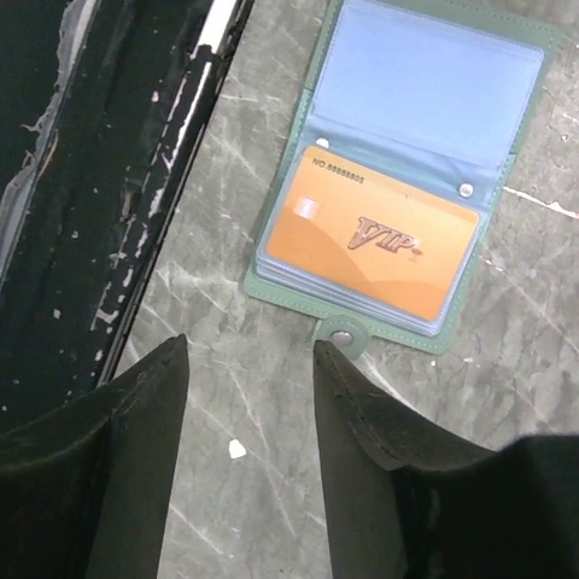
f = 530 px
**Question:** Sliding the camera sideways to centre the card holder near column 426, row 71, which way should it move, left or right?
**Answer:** right

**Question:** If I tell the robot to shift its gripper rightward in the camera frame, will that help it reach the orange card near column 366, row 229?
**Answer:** yes

